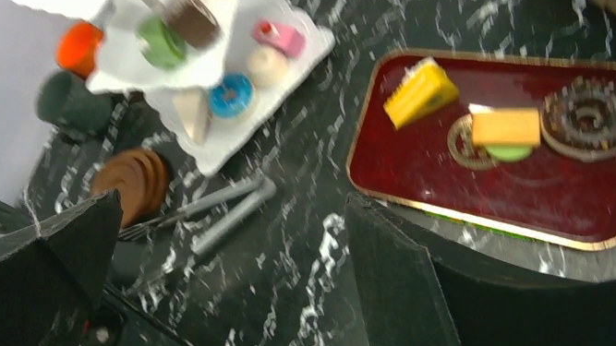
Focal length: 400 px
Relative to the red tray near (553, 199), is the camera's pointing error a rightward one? no
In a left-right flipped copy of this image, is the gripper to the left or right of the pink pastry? right
